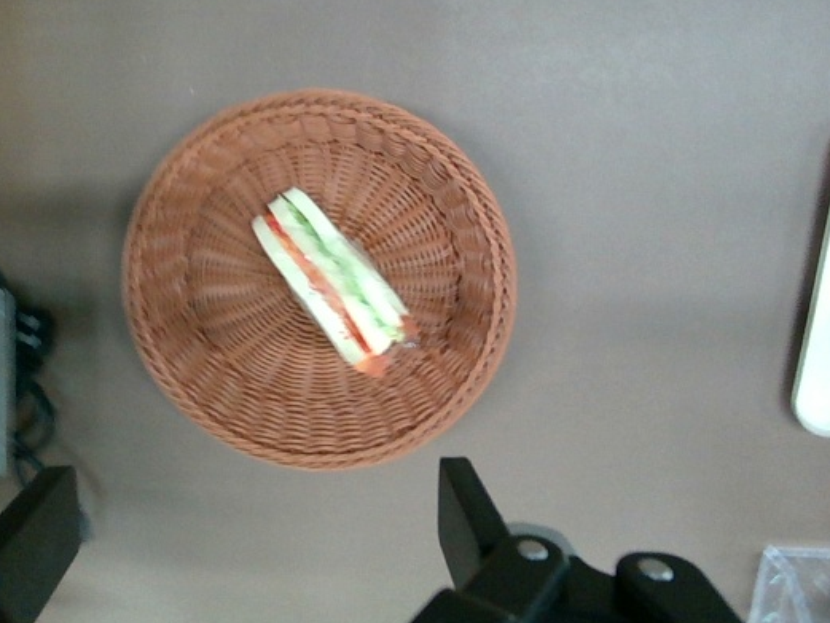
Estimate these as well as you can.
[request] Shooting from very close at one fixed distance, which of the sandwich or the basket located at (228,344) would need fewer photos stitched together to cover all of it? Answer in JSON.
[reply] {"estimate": "the sandwich"}
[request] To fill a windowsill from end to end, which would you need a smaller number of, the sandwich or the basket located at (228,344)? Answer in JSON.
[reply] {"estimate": "the basket"}
